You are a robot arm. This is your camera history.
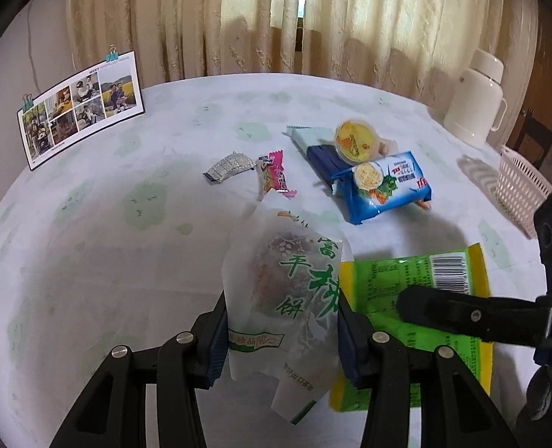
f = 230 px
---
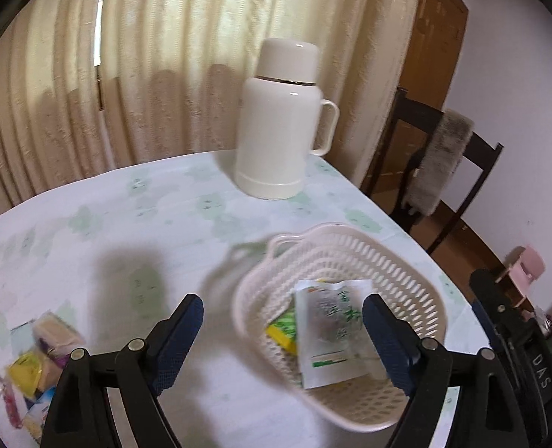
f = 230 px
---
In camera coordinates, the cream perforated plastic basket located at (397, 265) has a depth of 0.207 m.
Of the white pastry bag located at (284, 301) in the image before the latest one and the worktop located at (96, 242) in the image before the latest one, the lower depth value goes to the white pastry bag.
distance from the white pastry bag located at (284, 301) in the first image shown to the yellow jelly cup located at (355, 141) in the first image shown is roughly 0.165 m
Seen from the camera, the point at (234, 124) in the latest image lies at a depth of 0.845 m.
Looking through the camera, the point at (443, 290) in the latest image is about 0.269 m away.
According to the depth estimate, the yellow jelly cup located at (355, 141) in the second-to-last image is 0.194 m from the camera.
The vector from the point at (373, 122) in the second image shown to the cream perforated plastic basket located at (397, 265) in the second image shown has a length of 1.056 m.
